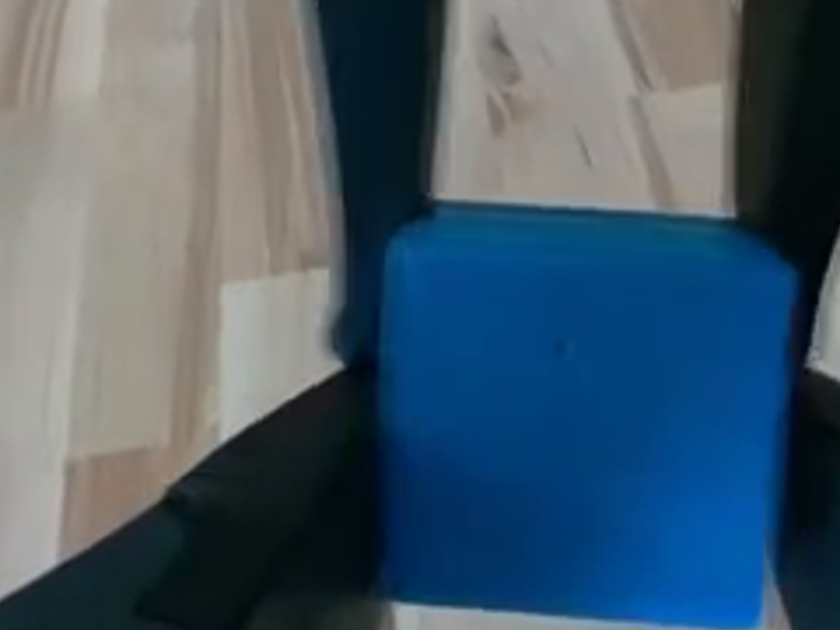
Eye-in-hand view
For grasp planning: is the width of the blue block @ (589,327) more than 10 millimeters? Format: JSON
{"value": true}
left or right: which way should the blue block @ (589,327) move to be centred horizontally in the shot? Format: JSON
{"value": "left"}
